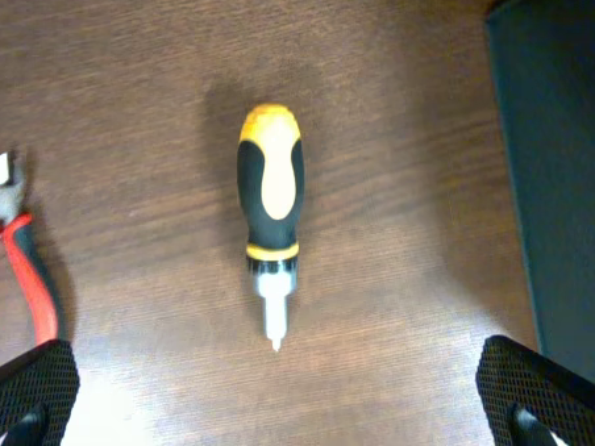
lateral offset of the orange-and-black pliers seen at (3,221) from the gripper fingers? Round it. left 13 centimeters
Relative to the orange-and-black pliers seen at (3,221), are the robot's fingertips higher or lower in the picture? lower
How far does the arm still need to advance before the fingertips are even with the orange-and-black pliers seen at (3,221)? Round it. 11 centimeters
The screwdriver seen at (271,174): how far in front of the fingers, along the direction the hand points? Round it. 10 centimeters
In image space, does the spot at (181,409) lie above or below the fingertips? below
